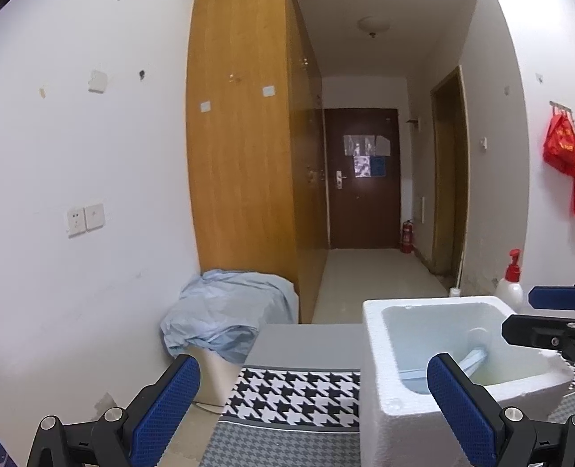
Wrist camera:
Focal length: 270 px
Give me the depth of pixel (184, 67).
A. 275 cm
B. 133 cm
B
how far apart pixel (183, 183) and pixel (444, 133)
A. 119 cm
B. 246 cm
B
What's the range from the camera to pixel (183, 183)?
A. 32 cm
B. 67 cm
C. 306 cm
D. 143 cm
D
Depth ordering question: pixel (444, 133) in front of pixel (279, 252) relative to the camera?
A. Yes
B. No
B
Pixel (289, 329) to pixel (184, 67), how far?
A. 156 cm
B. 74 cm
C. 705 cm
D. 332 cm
A
